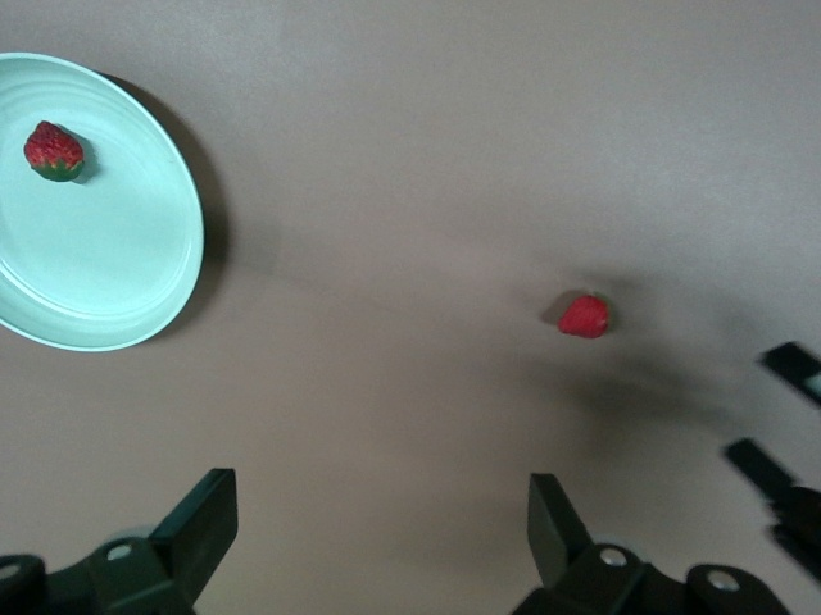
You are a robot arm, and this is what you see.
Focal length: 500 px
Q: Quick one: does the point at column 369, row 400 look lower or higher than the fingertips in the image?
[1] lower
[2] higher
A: 2
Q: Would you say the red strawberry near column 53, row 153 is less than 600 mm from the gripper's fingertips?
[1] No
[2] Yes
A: 2
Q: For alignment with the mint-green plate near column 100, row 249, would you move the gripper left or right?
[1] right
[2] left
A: 2
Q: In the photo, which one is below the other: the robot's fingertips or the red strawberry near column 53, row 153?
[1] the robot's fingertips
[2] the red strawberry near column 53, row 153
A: 1
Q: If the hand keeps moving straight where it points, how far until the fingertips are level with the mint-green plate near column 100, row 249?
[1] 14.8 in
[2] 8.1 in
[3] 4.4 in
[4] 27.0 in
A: 2
